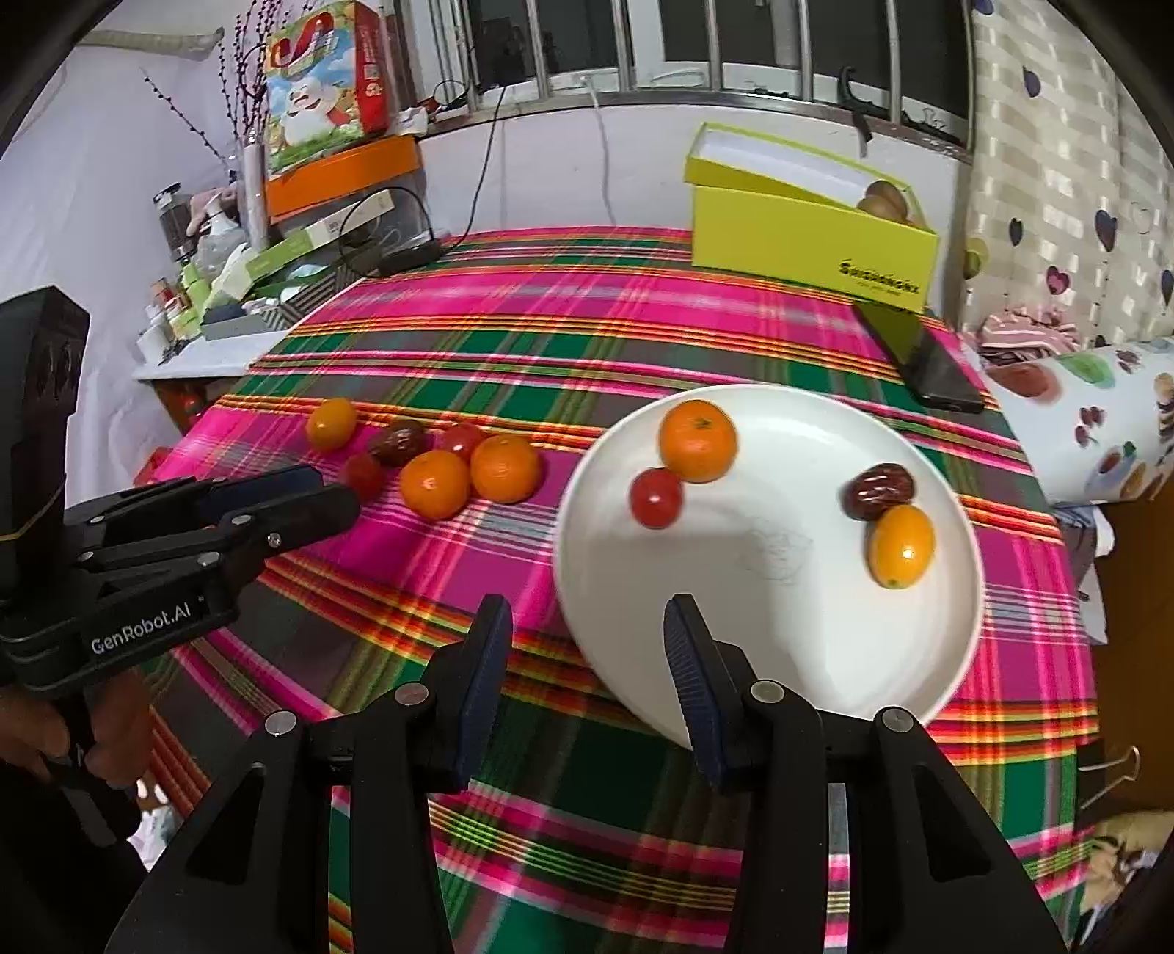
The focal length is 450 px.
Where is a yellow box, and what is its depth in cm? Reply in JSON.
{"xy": [776, 210], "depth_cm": 35.7}
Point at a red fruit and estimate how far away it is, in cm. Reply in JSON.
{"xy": [658, 492], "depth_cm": 19.5}
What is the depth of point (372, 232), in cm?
62.9
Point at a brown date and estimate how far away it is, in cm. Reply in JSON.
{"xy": [886, 485], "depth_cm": 17.9}
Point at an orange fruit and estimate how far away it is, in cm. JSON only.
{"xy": [698, 439], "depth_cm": 20.3}
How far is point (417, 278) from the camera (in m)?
0.513
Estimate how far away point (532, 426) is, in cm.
27.2
